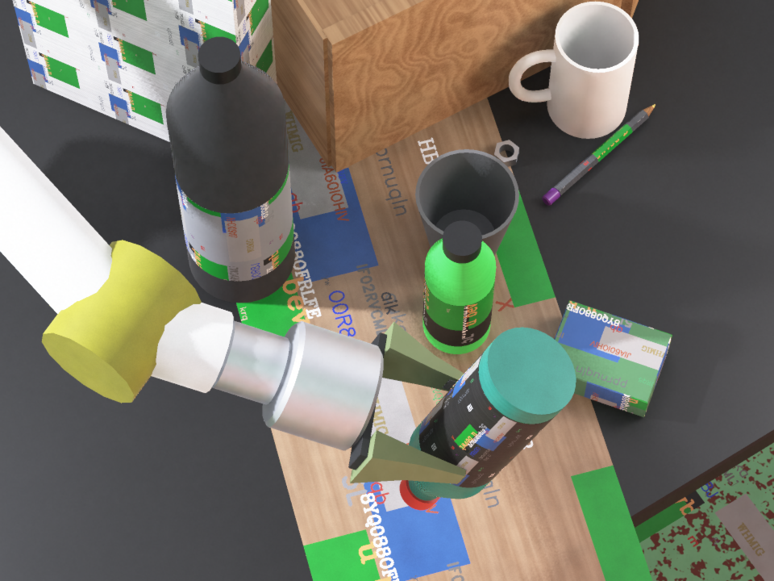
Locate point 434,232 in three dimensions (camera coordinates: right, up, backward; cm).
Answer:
(3.8, 4.6, -190.1)

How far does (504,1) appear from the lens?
1.911 m

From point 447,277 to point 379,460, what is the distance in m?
0.243

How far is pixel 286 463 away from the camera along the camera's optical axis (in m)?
1.888

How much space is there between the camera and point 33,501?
187.3 cm

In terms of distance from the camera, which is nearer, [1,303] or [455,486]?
[455,486]

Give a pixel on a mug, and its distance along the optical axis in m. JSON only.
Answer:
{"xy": [580, 87], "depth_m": 1.949}

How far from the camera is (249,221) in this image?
1.827 m

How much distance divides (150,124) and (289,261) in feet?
0.583

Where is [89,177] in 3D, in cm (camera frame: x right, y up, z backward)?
(-24.9, 9.4, -200.1)

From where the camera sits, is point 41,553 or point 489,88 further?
point 489,88

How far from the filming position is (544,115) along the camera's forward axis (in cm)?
202.9

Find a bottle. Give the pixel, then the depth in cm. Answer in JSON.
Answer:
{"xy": [493, 412], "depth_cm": 160.2}

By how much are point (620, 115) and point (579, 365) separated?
0.240 m

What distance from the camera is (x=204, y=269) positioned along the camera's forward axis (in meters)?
1.917

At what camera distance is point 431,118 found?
2014 millimetres

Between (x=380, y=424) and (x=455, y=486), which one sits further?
(x=380, y=424)

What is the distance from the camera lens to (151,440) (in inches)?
74.66

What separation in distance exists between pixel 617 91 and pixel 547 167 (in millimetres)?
93
